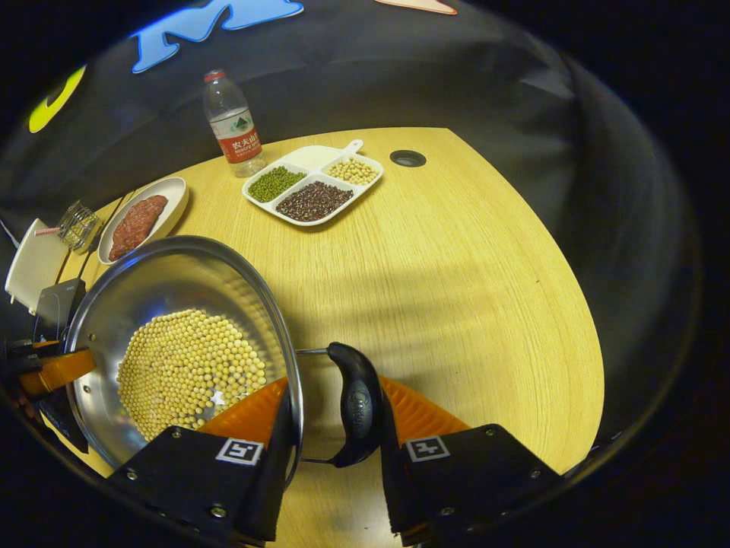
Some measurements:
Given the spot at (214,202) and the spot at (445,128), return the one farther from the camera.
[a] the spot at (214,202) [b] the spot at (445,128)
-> b
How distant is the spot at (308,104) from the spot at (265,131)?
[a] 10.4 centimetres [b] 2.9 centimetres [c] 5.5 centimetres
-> a
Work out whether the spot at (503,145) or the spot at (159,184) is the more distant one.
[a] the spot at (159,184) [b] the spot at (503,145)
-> b
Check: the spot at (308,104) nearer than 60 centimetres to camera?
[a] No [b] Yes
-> b
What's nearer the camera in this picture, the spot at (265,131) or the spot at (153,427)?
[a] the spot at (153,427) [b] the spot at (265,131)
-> a
